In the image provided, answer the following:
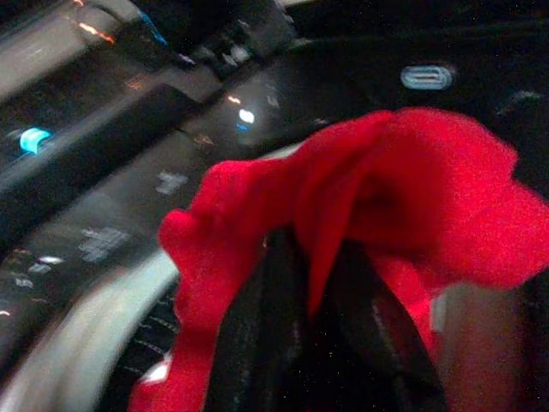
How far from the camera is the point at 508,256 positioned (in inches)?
2.88

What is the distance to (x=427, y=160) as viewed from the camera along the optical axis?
69mm

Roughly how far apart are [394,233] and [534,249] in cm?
2.9

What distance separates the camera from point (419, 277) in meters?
0.081

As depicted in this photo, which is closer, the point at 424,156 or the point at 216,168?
the point at 424,156

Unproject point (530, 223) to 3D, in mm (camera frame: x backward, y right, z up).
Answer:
(-73, 53, -4)

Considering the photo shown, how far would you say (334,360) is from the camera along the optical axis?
0.062 metres

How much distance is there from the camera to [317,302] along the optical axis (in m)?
0.069

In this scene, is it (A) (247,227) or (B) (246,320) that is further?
(A) (247,227)

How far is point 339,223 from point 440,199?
0.068 ft

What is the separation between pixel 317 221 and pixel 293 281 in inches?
0.60

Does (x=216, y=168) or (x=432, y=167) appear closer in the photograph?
(x=432, y=167)

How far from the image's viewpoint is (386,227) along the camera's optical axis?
76 millimetres

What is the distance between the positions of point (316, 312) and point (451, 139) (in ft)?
0.144

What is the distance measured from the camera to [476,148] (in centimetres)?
7.0

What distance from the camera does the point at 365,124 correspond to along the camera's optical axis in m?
0.078

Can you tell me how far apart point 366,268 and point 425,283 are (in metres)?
0.023

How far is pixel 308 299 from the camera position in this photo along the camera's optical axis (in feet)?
0.225

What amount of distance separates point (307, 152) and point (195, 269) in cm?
6.0

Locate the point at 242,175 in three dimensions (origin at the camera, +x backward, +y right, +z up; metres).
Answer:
(-0.117, -0.012, 0.010)

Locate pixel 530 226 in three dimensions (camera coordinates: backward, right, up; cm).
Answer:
(-7.3, 5.3, -0.4)

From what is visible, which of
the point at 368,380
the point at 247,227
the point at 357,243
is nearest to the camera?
the point at 368,380

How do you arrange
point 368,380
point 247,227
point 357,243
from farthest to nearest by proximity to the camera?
point 247,227, point 357,243, point 368,380
